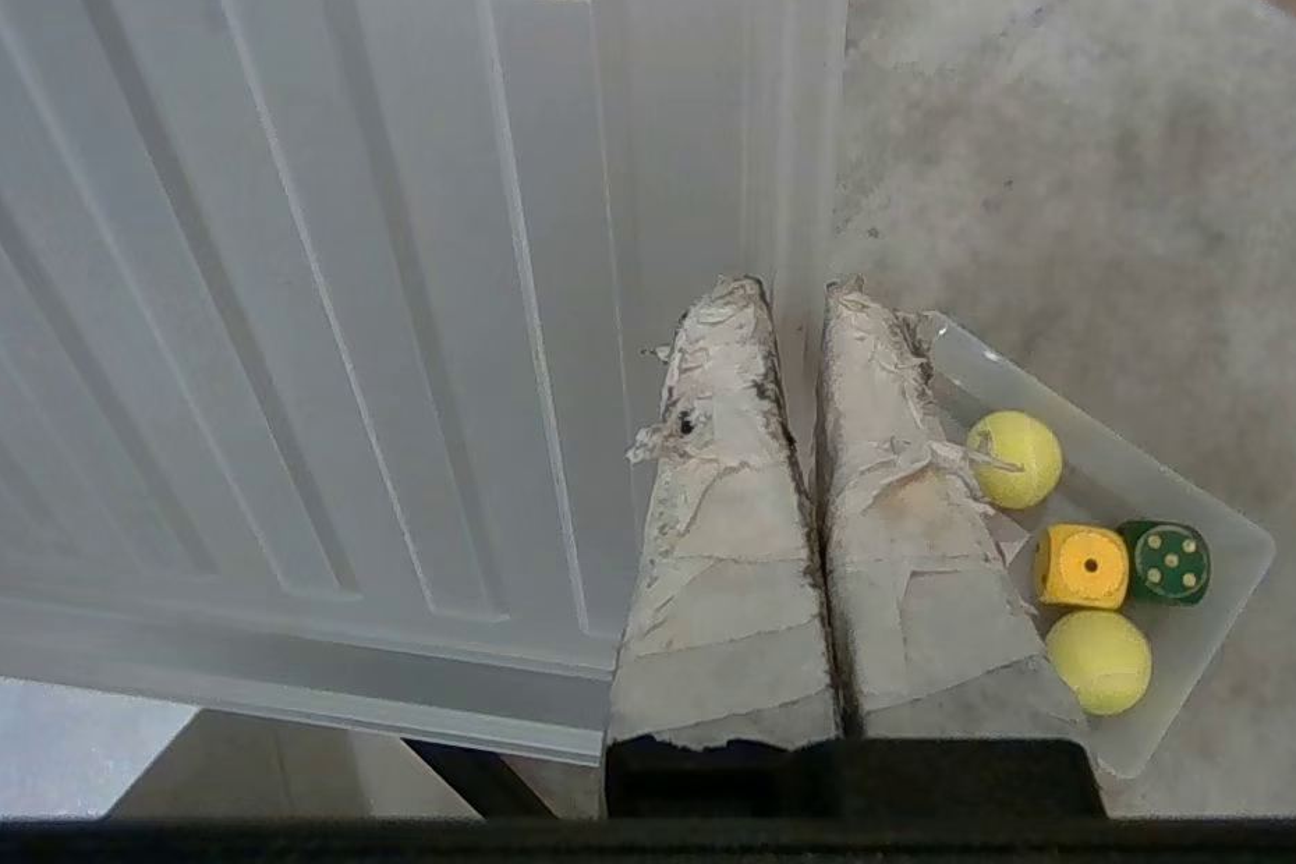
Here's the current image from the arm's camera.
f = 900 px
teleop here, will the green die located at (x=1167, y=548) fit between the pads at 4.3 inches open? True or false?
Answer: true
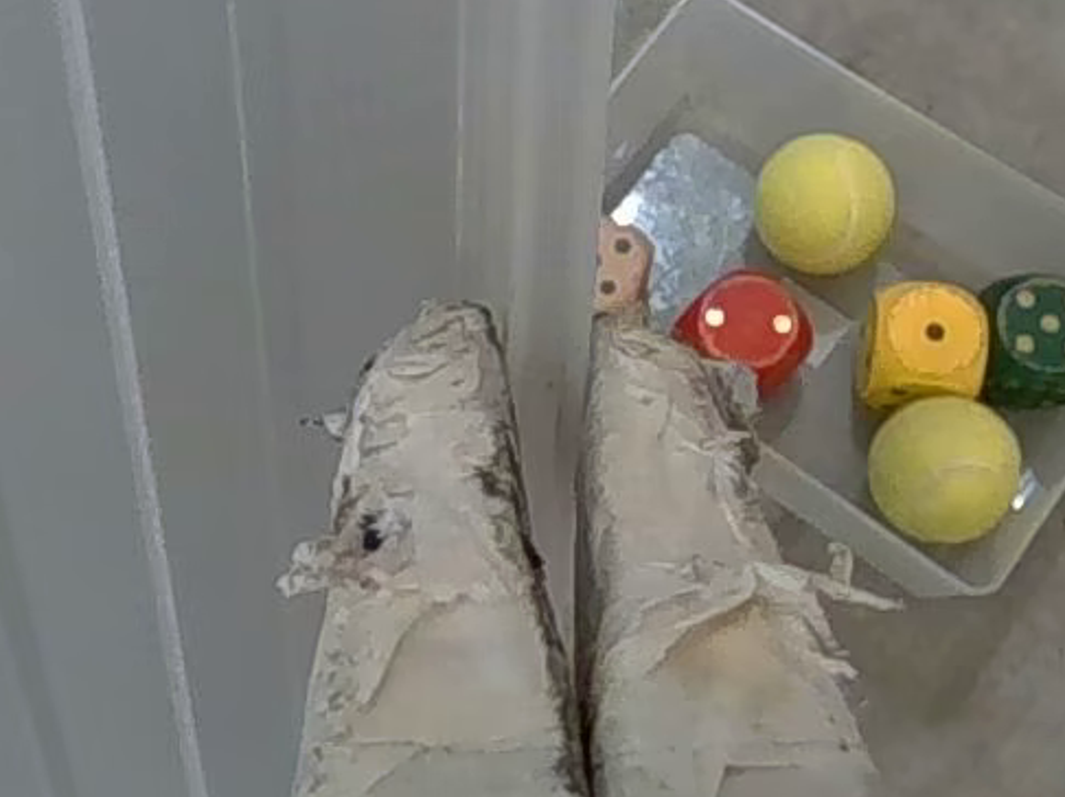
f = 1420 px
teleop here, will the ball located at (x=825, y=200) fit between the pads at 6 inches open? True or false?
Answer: true
